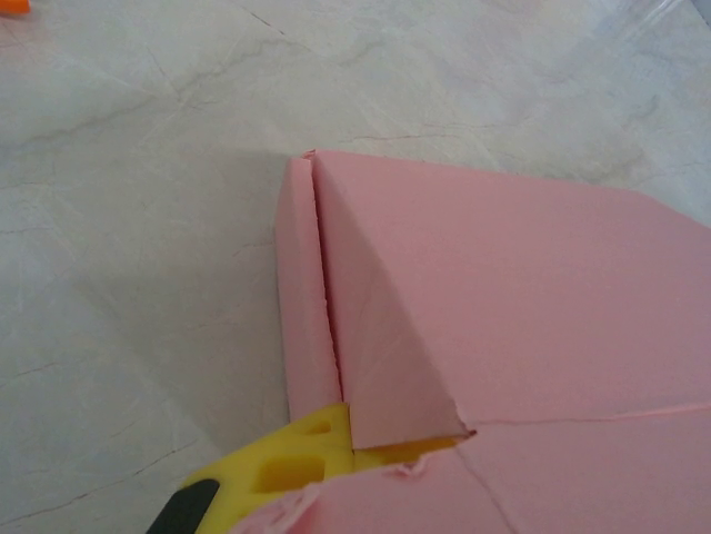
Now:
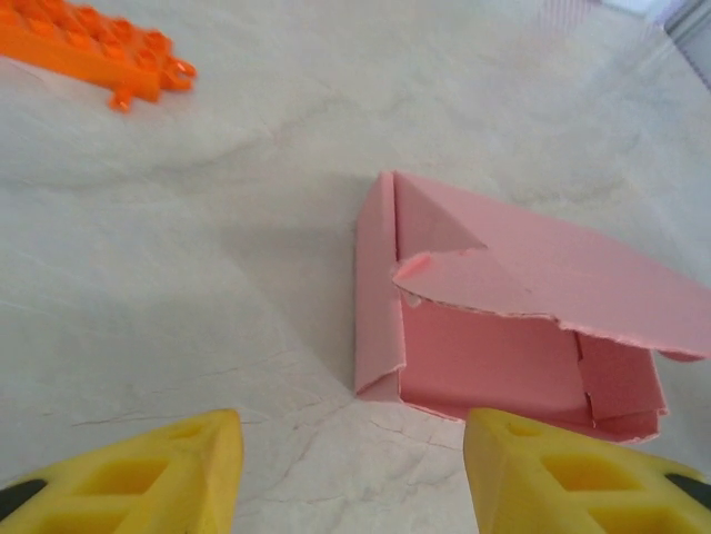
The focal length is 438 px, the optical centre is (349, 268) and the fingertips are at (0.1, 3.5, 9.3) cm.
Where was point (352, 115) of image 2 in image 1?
[300, 63]
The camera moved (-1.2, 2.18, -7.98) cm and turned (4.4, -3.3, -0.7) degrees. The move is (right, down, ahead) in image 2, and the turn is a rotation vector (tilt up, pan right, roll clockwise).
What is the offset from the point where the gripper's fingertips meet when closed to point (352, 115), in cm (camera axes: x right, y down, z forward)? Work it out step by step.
In image 1: (300, 63)
Lens distortion: small
Without the rotation = (300, 63) rotated by (-4.4, 3.3, 0.7) degrees = (329, 103)
Disparity in x = 329 - 352 = -23 px
Pixels from centre = 329 - 349 = -20 px
Depth = (focal length · move right - pixels from centre · move ahead) / disparity = (438 · (-1.2) - (-20) · (-7.98)) / (-23) = (-525.6 - 159.6) / (-23) = -685.2 / (-23) = 29.8 cm
Right of the camera = (x - centre x) · depth / focal length = (352 - 349) · 29.8 / 438 = 0.2 cm
Down from the camera = (y - centre y) · depth / focal length = (115 - 268) · 29.8 / 438 = -10.4 cm
Offset = (right, down, depth) - fingertips = (0.2, -10.4, 29.8) - (0.1, 3.5, 9.3) = (0.1, -13.9, 20.5) cm
Would closing now pinch that exact spot? no
